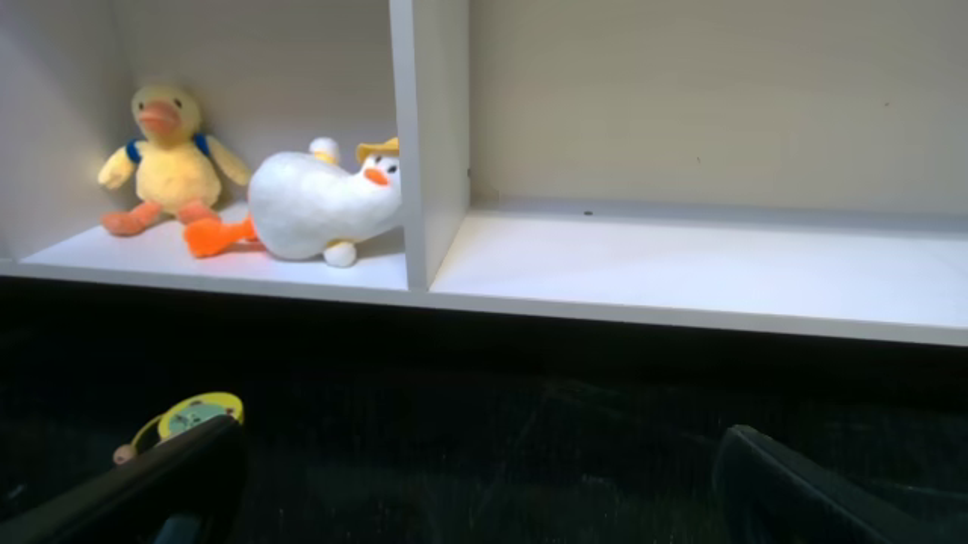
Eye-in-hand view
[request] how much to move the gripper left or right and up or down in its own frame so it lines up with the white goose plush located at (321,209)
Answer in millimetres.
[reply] 113 left, 45 down
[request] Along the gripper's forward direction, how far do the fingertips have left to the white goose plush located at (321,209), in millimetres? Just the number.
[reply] 242
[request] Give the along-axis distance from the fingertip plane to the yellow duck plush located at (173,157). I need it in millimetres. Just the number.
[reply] 336
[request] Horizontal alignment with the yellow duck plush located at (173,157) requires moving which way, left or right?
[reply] left
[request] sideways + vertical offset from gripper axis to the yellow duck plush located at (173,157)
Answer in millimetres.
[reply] 268 left, 35 down
